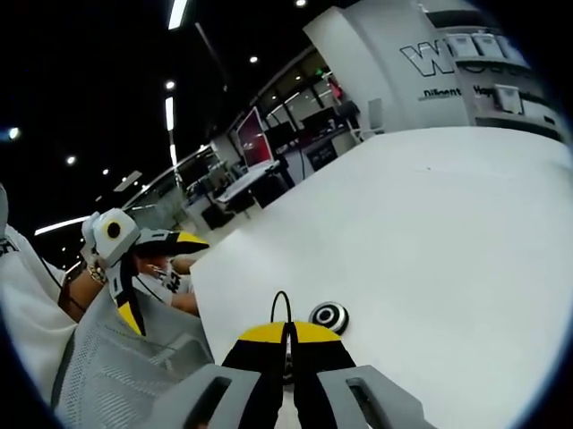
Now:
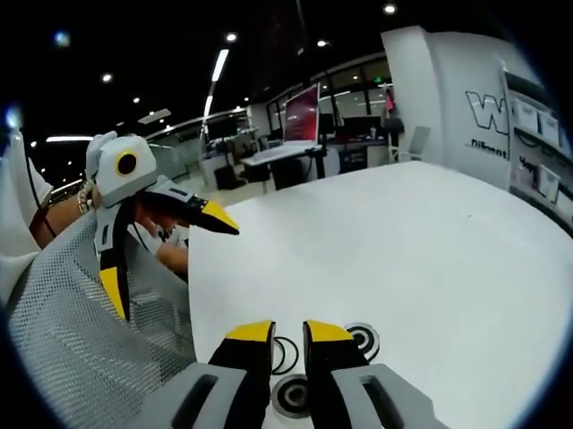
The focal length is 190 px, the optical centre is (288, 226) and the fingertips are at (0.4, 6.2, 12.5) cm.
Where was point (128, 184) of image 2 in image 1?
[120, 244]
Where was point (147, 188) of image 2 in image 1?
[135, 242]
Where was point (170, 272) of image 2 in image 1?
[184, 311]
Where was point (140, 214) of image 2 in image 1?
[140, 264]
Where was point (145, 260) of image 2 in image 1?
[160, 309]
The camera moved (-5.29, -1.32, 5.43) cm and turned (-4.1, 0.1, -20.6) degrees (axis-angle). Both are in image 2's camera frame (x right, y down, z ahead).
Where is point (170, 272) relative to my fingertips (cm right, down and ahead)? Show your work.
In image 1: (184, 311)
Lens distortion: too large to triangulate
Estimated depth ≈ 25.9 cm
Right of the camera ≈ -19.2 cm
Down from the camera ≈ 7.4 cm
Offset = (right, down, depth) - fingertips = (-19.2, 7.4, 25.9) - (0.4, 6.2, 12.5) = (-19.6, 1.2, 13.4) cm
Between the fingers? no
